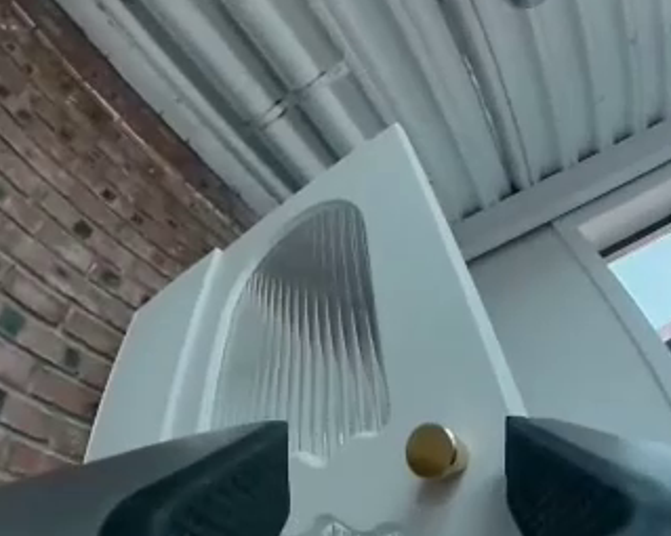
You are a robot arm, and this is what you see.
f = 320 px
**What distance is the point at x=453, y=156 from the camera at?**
~140.7 cm

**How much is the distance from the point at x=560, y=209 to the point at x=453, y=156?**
~61.7 cm

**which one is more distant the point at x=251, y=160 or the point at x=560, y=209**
the point at x=560, y=209

